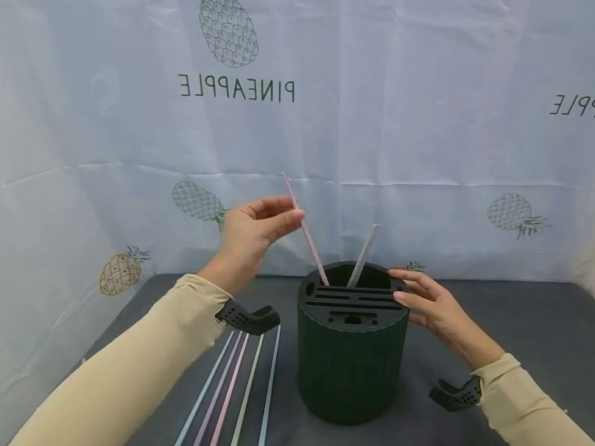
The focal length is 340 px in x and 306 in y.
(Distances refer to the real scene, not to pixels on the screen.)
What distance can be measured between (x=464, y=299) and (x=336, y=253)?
1.036 ft

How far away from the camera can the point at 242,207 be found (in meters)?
0.427

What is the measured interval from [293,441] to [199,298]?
0.956 ft

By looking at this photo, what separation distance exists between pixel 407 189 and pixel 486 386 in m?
0.381

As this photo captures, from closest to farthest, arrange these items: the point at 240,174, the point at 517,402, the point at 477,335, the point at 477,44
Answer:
the point at 517,402
the point at 477,335
the point at 477,44
the point at 240,174

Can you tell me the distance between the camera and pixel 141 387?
1.033 feet

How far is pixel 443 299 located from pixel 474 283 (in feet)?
1.330

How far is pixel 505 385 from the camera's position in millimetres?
330

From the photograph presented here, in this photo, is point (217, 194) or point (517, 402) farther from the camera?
point (217, 194)

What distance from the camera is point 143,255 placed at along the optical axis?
2.660ft

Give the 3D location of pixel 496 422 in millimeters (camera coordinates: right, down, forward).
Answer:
(212, 240, 331)

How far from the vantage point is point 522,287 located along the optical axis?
0.723 meters

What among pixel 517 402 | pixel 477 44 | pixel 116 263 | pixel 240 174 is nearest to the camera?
pixel 517 402

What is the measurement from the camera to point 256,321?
0.362 meters

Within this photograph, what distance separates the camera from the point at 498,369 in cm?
34.0

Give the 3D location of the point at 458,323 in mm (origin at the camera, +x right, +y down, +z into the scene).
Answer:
(190, 133, 377)

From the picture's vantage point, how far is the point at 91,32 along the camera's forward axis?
568 mm

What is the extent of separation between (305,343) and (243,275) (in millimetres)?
165

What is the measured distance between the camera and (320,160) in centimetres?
61.5

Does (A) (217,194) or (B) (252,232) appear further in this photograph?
(A) (217,194)

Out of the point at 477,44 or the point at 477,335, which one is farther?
the point at 477,44

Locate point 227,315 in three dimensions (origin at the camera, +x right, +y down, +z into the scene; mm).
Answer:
(-72, 108, 369)

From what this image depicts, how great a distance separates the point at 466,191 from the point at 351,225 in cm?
23.5
